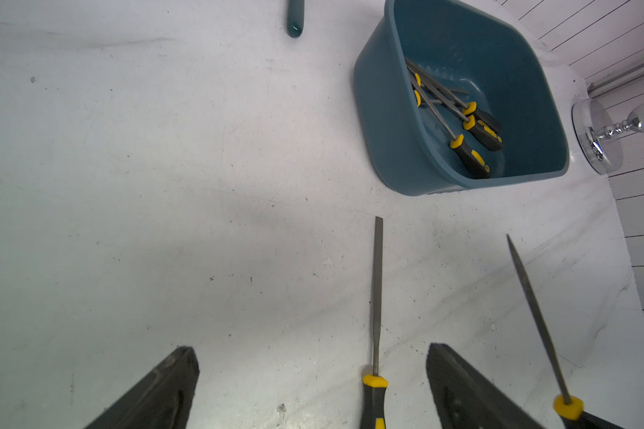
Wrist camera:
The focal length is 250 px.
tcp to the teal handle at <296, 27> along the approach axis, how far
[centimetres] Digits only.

19.3

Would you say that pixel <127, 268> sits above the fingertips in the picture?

yes

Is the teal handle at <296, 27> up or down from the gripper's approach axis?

up

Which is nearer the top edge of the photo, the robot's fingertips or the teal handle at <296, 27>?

the teal handle at <296, 27>

